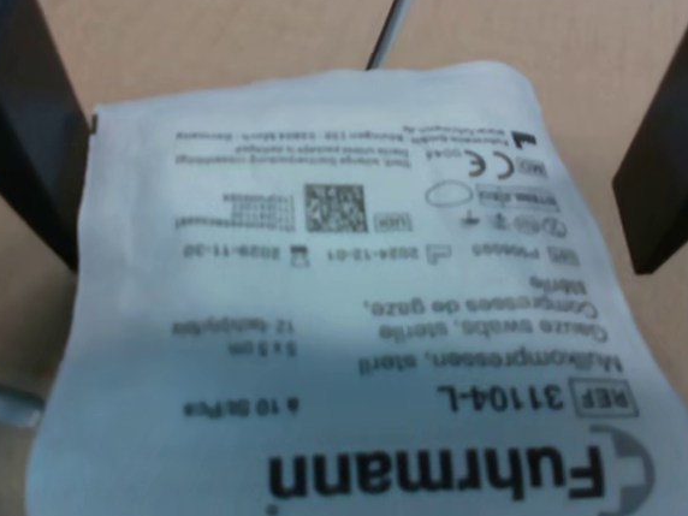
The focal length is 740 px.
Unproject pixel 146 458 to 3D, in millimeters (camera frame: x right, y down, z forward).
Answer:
(-20, 21, 77)

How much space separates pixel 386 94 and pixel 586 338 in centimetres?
4.8

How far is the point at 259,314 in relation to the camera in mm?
87

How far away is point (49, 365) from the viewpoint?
11.1 centimetres

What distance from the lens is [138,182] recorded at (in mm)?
99

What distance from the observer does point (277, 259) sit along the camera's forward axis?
92 millimetres

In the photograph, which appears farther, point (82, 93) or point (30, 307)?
point (82, 93)

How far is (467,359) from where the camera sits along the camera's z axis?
85mm

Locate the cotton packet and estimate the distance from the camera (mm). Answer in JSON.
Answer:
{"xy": [345, 338], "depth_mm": 86}

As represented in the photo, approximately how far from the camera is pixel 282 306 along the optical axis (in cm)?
8.8

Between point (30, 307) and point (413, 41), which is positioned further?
point (413, 41)

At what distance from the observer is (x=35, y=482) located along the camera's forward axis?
0.248 feet

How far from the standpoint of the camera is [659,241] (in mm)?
106

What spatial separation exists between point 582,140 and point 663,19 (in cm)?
5.8

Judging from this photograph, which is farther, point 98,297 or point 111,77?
point 111,77

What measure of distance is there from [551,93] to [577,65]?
1.4cm

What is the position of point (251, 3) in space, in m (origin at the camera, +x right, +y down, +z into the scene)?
(-0.022, -0.061, 0.179)

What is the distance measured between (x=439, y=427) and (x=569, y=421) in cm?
1.5
